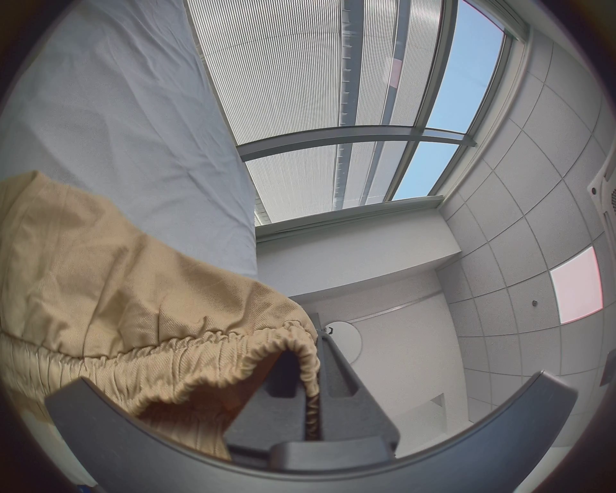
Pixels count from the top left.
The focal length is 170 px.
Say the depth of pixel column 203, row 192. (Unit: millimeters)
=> 562
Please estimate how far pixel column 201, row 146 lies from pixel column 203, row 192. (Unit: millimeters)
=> 212
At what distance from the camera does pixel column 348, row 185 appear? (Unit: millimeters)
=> 1725
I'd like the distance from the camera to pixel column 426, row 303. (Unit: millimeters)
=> 2319
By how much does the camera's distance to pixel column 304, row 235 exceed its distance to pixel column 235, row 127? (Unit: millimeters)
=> 1051
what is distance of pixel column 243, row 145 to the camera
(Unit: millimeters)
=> 1175
